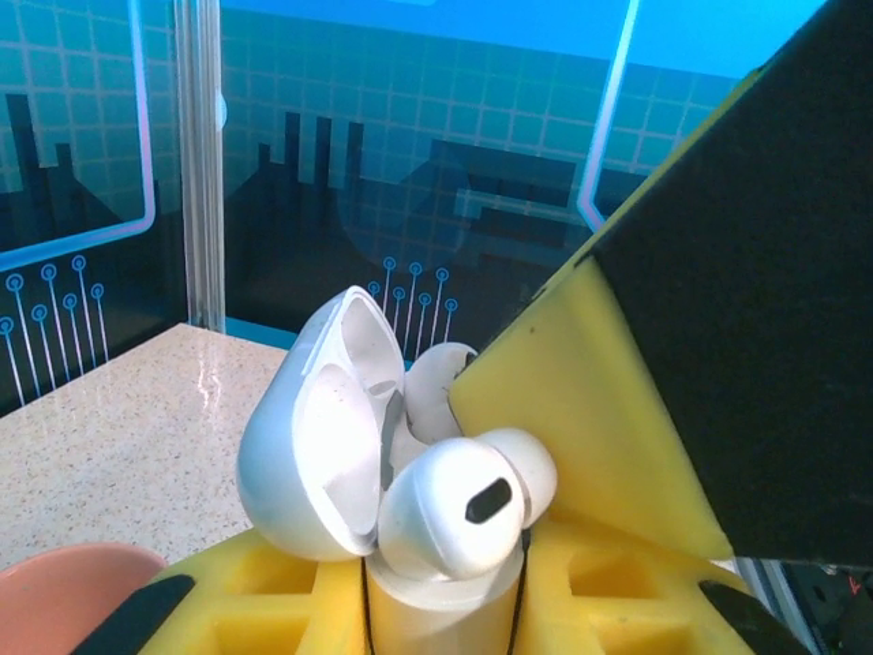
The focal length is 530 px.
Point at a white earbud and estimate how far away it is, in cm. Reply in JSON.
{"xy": [456, 511], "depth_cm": 6.1}
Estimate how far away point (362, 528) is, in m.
0.07
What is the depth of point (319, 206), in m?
0.71
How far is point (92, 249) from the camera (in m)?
0.59
